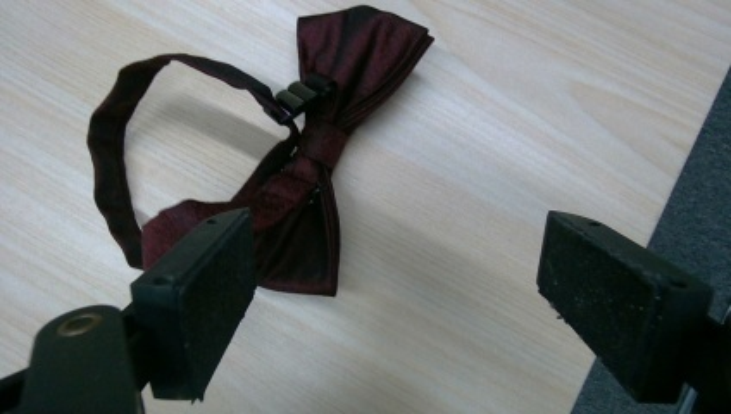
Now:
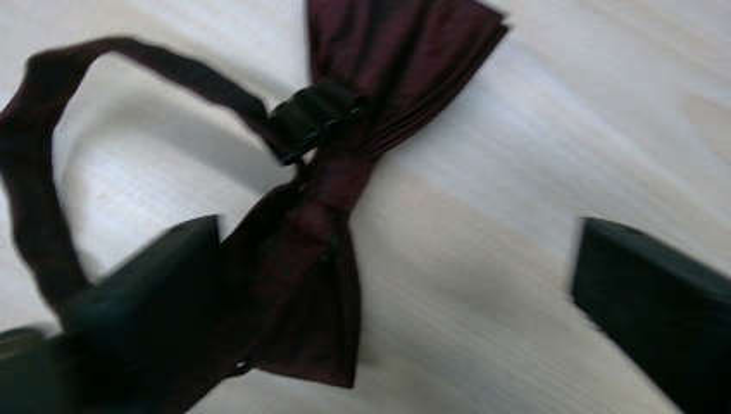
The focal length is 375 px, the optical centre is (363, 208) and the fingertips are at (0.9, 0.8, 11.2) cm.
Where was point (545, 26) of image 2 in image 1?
[466, 40]
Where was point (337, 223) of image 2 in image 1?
[322, 173]
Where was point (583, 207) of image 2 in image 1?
[505, 164]
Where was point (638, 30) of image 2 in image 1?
[532, 40]
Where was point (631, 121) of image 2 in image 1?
[534, 102]
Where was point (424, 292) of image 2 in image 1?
[390, 232]
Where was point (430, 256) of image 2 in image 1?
[393, 204]
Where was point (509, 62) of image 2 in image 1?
[442, 65]
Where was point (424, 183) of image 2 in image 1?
[385, 151]
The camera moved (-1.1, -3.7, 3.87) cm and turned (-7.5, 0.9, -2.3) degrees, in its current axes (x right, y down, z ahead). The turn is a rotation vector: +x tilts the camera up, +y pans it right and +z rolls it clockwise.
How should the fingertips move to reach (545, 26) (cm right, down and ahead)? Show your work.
Match in image 1: (466, 40)
Lens distortion: small
With the camera's turn undone = (466, 40) rotated by (7.5, -0.9, 2.3) degrees = (475, -17)
Parallax in x = 475 - 545 = -70 px
Pixels from centre = 475 - 363 = 112 px
Depth = (focal length × move right - pixels from centre × move ahead) / parallax = (375 × (-1.1) - 112 × 3.87) / (-70) = (-412.5 - 433.44) / (-70) = -845.94 / (-70) = 12.1 cm
Right of the camera = (x - centre x) × depth / focal length = (545 - 363) × 12.1 / 375 = 5.9 cm
Down from the camera = (y - centre y) × depth / focal length = (26 - 208) × 12.1 / 375 = -5.9 cm
Offset = (right, down, depth) - fingertips = (5.9, -5.9, 12.1) - (0.9, 0.8, 11.2) = (5.0, -6.7, 0.9) cm
If I closed now, would that point be between the fingertips? no
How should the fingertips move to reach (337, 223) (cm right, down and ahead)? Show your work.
Match in image 1: (322, 173)
Lens distortion: small
With the camera's turn undone = (322, 173) rotated by (7.5, -0.9, 2.3) degrees = (318, 121)
Parallax in y = 121 - 223 = -102 px
Pixels from centre = 121 - 208 = -87 px
Depth = (focal length × move down - pixels from centre × move ahead) / parallax = (375 × (-3.7) - (-87) × 3.87) / (-102) = (-1387.5 - (-336.69)) / (-102) = -1050.81 / (-102) = 10.3 cm
Right of the camera = (x - centre x) × depth / focal length = (337 - 363) × 10.3 / 375 = -0.7 cm
Down from the camera = (y - centre y) × depth / focal length = (223 - 208) × 10.3 / 375 = 0.4 cm
Offset = (right, down, depth) - fingertips = (-0.7, 0.4, 10.3) - (0.9, 0.8, 11.2) = (-1.6, -0.4, -0.9) cm
If I closed now, would that point be between the fingertips? yes
